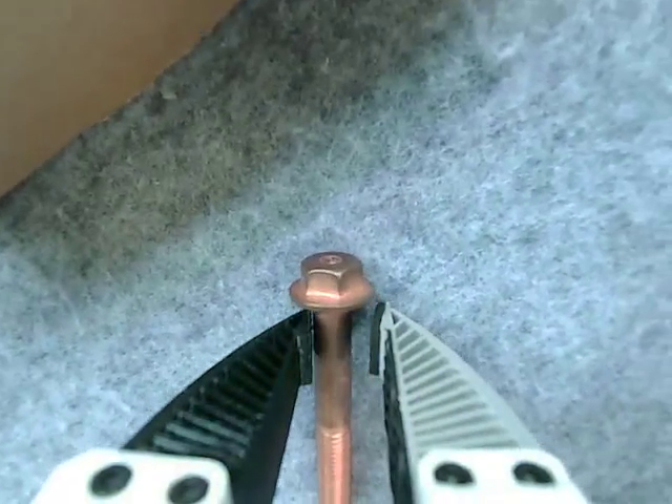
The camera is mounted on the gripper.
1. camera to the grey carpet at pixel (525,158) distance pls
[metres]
0.111 m
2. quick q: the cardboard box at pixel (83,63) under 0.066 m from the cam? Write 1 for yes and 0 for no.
0
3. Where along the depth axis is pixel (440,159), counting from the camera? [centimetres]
11.3 cm
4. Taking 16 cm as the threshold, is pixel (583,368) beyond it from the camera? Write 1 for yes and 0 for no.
0
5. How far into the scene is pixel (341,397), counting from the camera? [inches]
4.9 in
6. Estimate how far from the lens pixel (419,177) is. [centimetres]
11.4 cm
